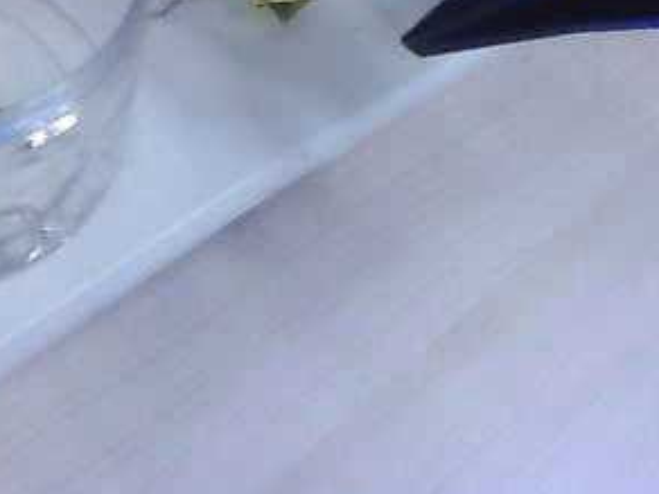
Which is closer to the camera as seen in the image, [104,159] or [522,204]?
[104,159]

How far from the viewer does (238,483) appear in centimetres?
29.1

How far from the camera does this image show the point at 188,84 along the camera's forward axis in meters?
0.274

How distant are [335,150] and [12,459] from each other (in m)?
0.120

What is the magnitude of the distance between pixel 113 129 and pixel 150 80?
0.036 metres

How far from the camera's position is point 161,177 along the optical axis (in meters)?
0.260

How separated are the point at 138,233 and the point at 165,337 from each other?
0.194 feet

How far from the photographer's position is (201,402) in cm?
29.8

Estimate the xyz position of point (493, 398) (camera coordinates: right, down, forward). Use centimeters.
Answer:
(5.1, 4.6, 32.3)

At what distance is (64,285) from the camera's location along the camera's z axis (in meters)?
0.242

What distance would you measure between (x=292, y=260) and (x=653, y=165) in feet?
0.485

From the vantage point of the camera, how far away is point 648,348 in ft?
1.135

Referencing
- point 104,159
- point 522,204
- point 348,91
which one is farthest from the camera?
point 522,204

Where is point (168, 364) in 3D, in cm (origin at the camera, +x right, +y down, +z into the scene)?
(-4.7, 3.4, 30.0)

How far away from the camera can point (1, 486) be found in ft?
0.900

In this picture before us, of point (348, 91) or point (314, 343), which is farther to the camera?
point (314, 343)

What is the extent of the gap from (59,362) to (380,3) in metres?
0.141

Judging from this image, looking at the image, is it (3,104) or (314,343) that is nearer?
(3,104)

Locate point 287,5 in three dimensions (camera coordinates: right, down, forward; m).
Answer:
(-0.012, -0.069, 0.286)

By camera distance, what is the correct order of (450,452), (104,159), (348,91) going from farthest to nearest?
(450,452) > (348,91) > (104,159)

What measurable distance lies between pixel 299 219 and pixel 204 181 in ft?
0.237

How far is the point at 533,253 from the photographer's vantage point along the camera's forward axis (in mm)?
350

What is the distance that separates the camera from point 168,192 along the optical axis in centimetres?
25.9
